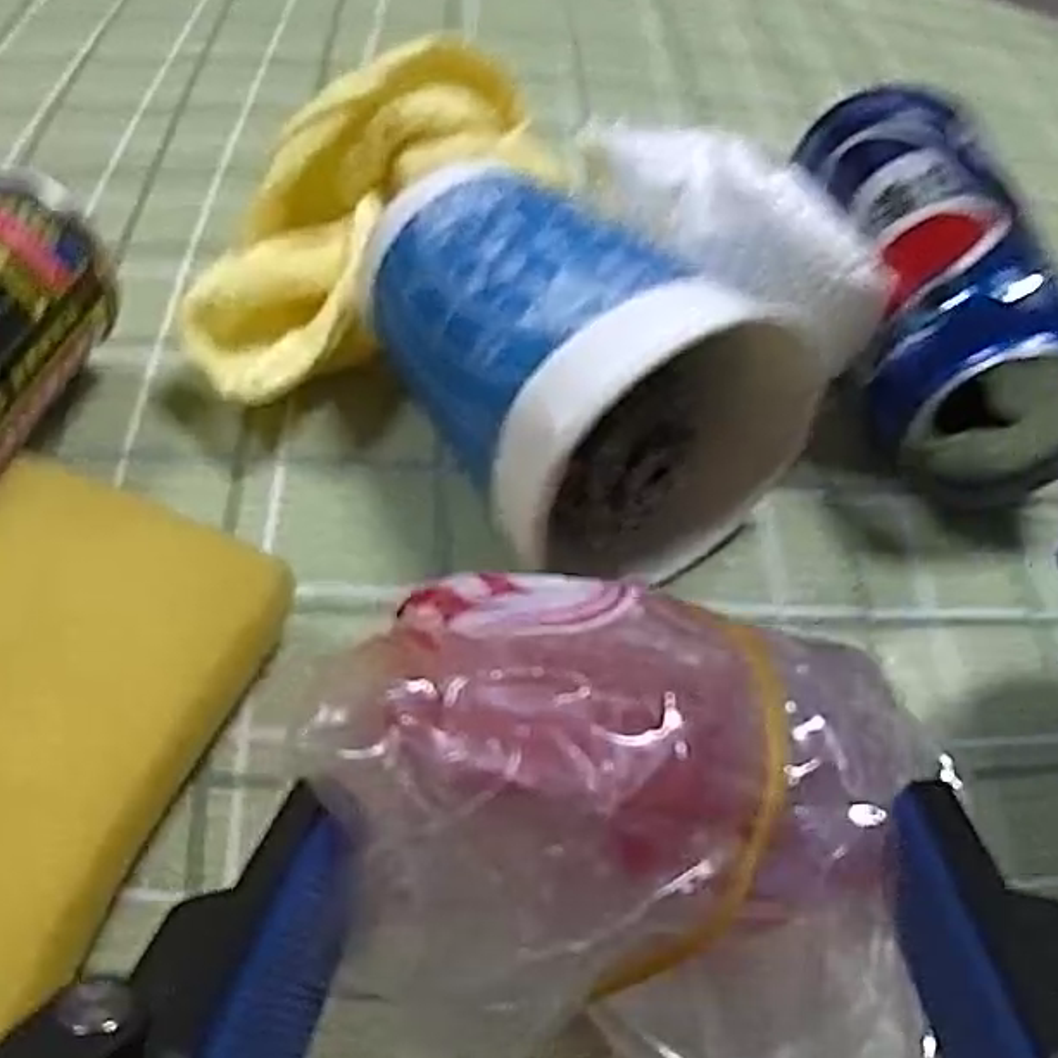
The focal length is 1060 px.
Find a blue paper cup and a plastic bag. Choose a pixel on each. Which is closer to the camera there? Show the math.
Blue paper cup: pixel (573, 323), depth ≈ 19.5 cm
Plastic bag: pixel (603, 799), depth ≈ 11.2 cm
Compare the depths: 11.2 < 19.5
Closer to the camera: plastic bag
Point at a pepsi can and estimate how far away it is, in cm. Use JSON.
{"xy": [986, 371], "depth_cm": 23.1}
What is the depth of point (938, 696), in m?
0.233
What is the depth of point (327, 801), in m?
0.113
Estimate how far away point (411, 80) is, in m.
0.251
